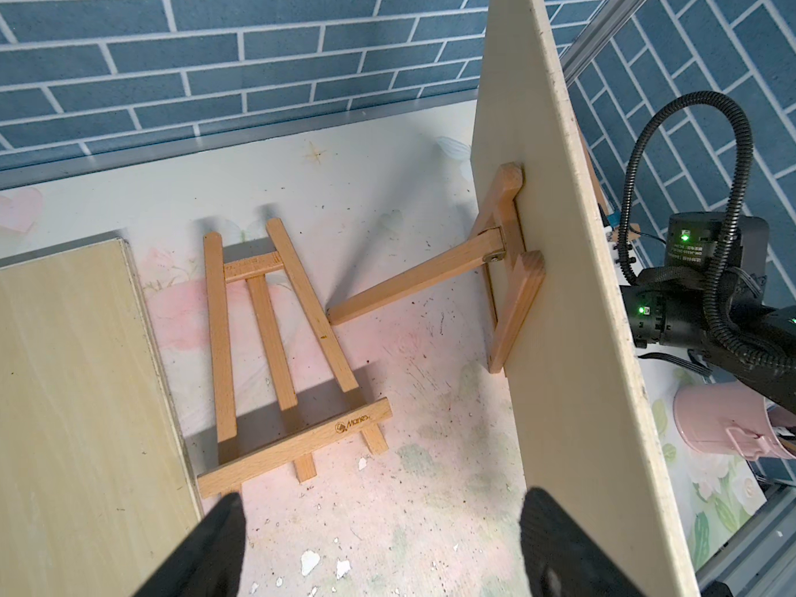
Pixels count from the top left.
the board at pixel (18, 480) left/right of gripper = left
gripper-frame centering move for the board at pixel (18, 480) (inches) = 12.8 to the left; 8.5 down
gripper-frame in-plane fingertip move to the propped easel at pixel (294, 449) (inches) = 3.4 to the left; 8.8 down
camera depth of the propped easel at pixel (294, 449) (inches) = 14.9
